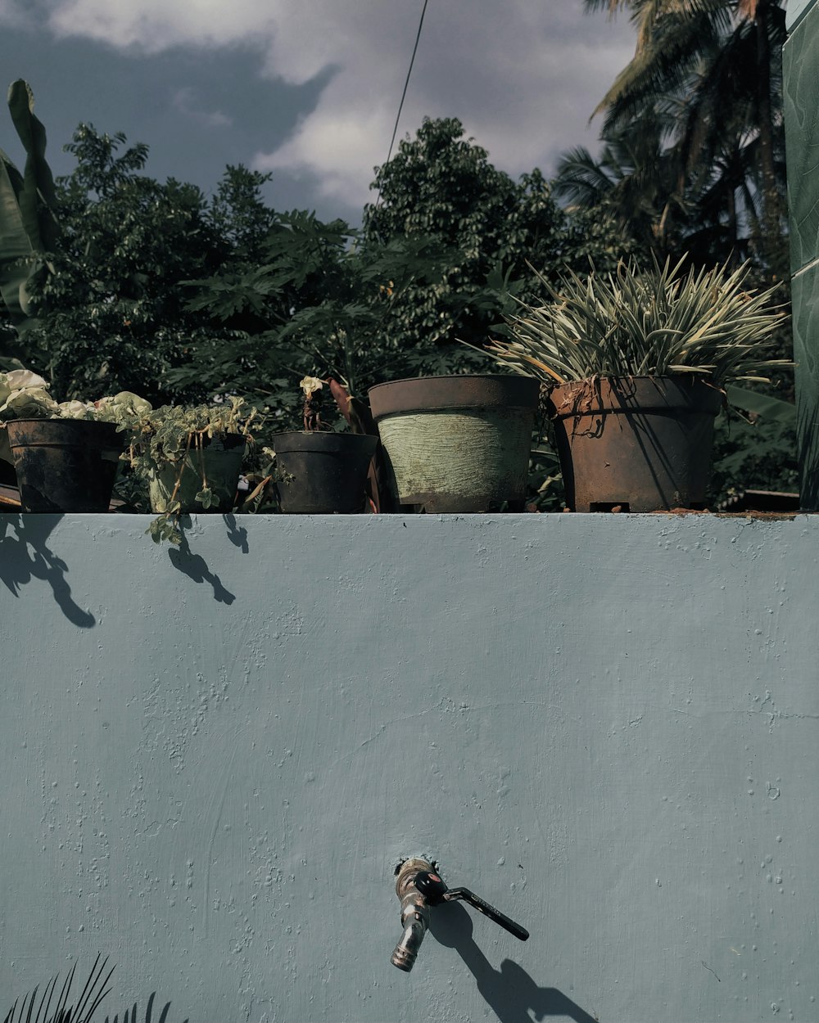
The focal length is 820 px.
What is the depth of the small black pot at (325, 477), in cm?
221.5
